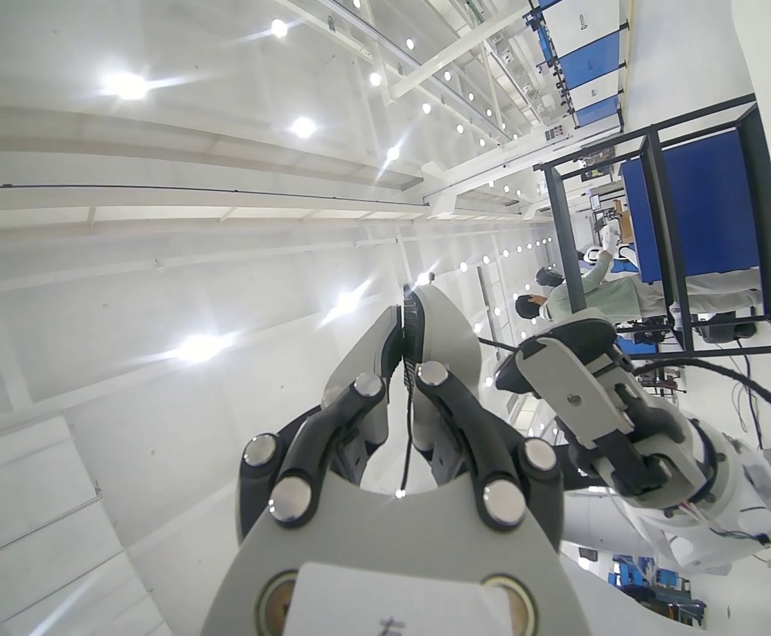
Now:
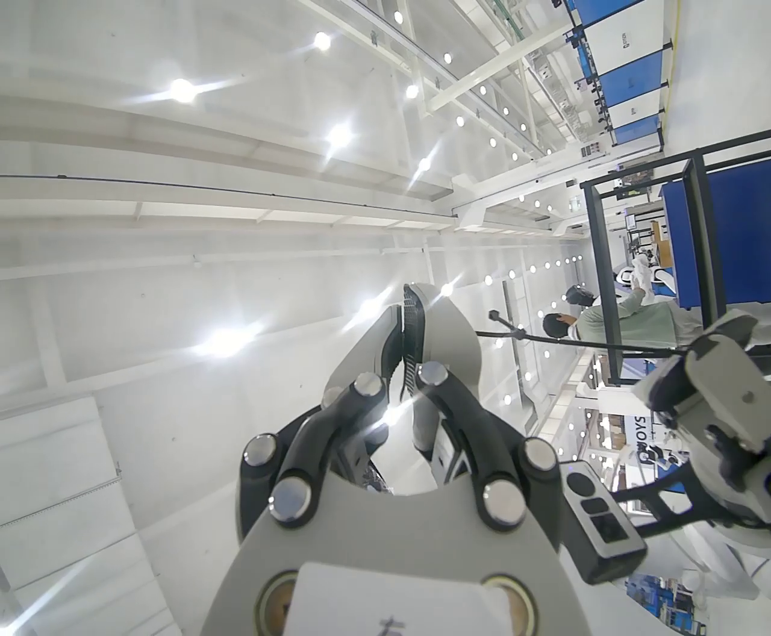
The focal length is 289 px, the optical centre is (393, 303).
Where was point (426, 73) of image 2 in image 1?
[387, 58]
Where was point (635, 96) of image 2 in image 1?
[594, 77]
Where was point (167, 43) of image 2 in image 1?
[113, 37]
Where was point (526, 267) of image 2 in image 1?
[499, 251]
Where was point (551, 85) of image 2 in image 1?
[514, 69]
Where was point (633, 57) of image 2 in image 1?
[591, 38]
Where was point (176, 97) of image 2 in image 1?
[126, 94]
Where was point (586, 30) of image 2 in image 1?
[545, 12]
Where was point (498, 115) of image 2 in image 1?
[463, 101]
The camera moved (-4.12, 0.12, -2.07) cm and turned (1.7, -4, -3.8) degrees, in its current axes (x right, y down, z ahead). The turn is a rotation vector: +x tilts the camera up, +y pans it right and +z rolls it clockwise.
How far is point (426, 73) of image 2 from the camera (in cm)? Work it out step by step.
Match in image 1: (387, 58)
Lens distortion: too large to triangulate
Depth ~ 441.9 cm
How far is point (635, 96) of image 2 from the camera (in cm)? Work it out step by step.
Match in image 1: (594, 77)
Lens distortion: too large to triangulate
Depth ~ 419.7 cm
